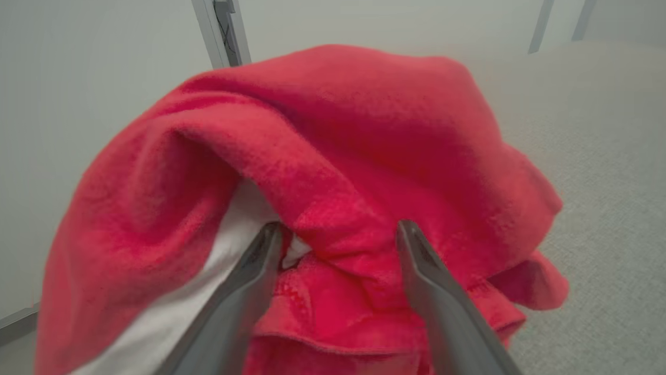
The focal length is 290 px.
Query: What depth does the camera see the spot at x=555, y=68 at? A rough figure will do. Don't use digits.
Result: thirty-five centimetres
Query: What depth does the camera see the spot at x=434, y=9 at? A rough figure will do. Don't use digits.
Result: seventy centimetres
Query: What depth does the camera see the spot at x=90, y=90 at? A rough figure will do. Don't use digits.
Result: forty-three centimetres
